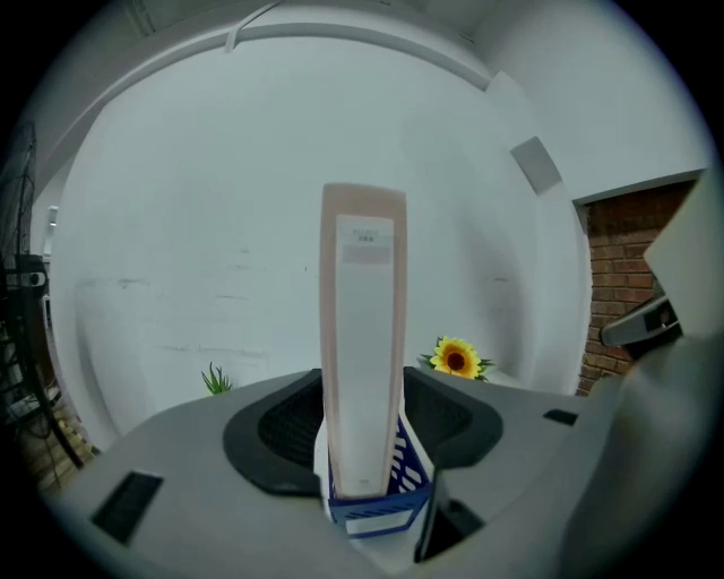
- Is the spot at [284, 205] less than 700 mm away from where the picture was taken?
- yes
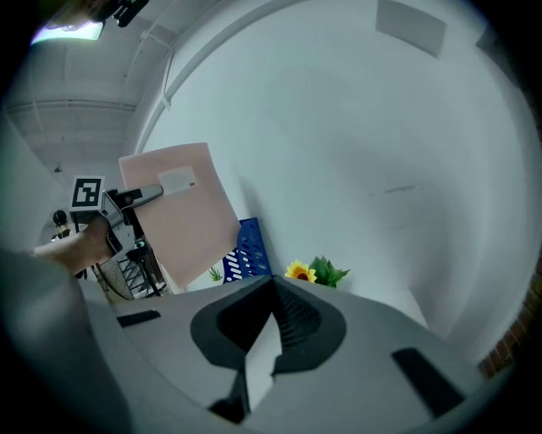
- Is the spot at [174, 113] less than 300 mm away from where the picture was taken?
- no
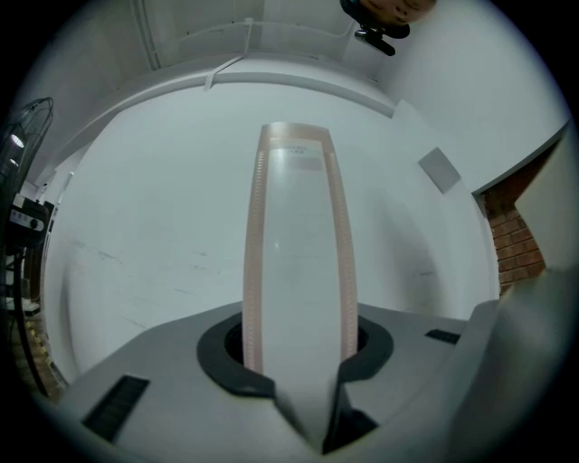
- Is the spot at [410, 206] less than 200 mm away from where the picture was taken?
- no
